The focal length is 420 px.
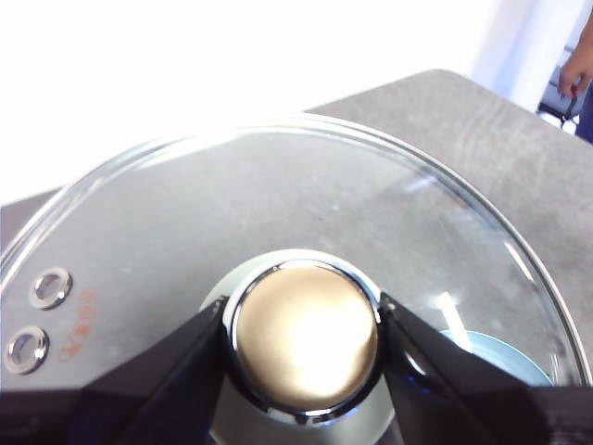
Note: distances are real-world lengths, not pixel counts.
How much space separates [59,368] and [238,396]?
0.476 meters

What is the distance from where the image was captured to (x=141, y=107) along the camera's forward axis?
706mm

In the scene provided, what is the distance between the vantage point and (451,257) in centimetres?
64.2

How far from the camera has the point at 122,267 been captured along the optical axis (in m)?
0.596

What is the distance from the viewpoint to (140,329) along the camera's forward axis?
530mm

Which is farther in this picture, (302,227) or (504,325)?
(302,227)

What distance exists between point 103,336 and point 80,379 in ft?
0.183

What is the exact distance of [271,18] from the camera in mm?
749

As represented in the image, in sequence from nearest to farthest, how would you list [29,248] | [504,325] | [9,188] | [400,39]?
[29,248], [504,325], [9,188], [400,39]

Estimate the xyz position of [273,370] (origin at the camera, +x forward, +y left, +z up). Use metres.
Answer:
(0.101, 0.007, -0.035)

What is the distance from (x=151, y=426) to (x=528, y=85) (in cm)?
179.4

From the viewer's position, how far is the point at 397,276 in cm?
61.1

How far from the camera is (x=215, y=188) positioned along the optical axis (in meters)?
0.729

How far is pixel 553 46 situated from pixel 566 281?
1.221 meters

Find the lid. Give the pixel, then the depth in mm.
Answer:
[186,223], 662 mm

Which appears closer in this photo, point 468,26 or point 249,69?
point 249,69

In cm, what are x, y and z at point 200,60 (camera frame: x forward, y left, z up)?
(71.9, 17.5, 27.6)

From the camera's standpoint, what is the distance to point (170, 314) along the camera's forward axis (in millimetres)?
547
